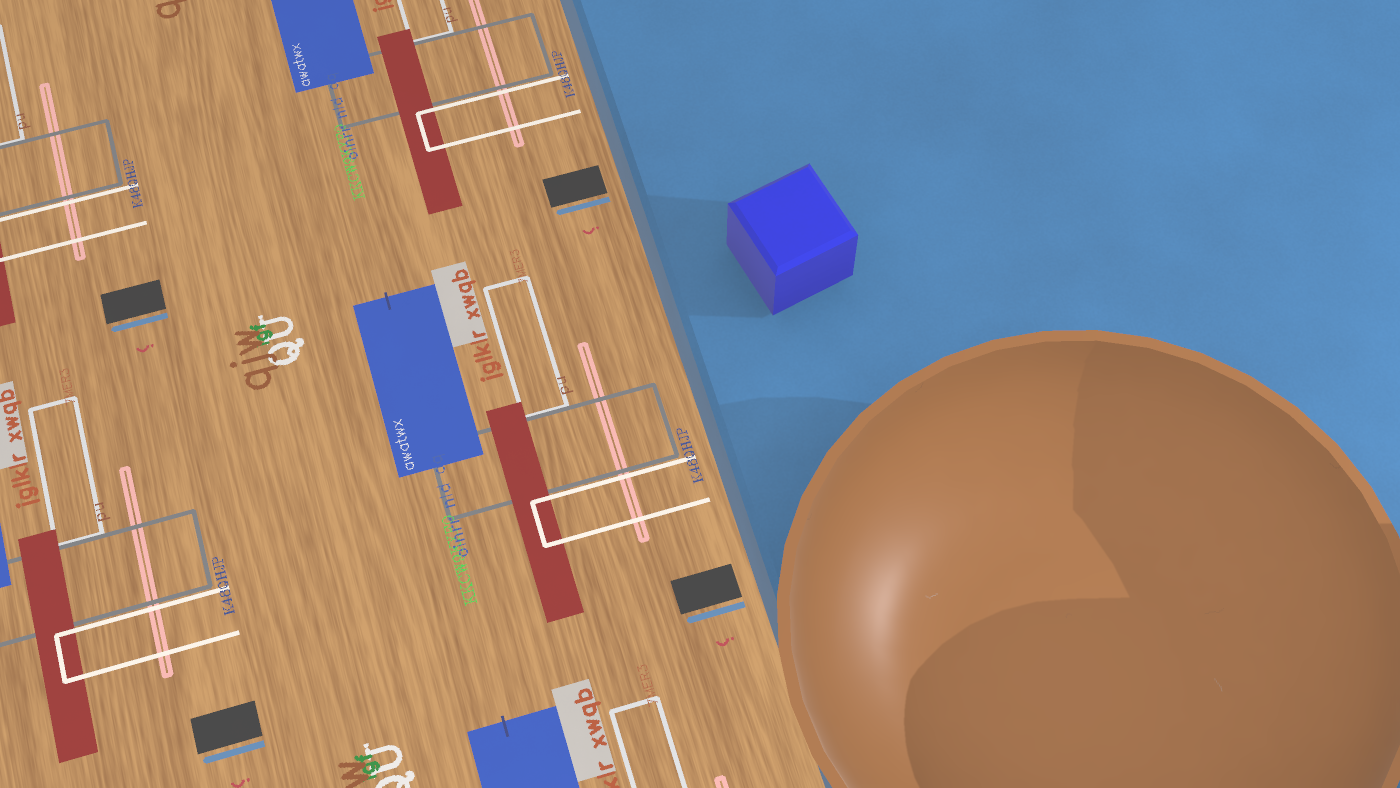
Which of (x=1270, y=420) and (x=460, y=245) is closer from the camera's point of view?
(x=1270, y=420)

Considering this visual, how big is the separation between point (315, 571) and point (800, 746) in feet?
0.99

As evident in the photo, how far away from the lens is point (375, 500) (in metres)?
1.29

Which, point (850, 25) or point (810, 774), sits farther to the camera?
point (810, 774)

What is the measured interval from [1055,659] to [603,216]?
86.4 cm

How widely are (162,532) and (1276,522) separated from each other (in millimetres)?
873

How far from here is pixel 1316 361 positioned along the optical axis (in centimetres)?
58.2

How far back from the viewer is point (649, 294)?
4.428ft

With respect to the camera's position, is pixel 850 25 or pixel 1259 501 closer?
pixel 1259 501

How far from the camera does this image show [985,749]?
53.2 cm

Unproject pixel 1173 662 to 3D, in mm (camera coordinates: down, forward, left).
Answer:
(68, 541, -119)

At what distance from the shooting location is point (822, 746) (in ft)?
1.63

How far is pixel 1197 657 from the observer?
1.778ft

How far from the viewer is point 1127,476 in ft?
1.83

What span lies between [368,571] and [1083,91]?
74.5cm

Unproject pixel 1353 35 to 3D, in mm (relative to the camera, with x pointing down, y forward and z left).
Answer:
(-105, 627, -191)

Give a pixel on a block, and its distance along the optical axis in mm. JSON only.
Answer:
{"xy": [791, 239], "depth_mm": 569}

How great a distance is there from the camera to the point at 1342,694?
0.52 m
